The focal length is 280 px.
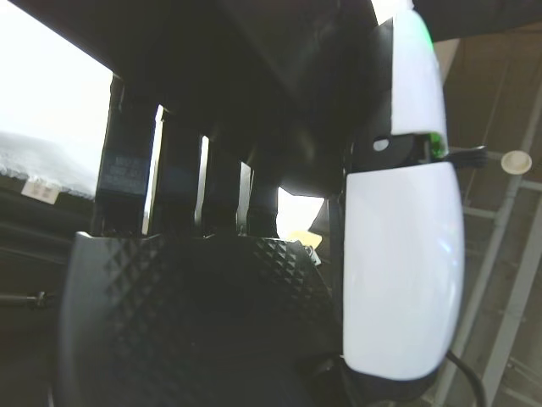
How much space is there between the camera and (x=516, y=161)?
2066 mm

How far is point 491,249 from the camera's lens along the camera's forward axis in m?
2.020

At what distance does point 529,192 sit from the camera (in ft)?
6.826

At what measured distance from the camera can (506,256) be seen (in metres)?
2.074

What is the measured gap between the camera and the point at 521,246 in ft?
6.708

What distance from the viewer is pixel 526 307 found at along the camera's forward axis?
2.008 metres
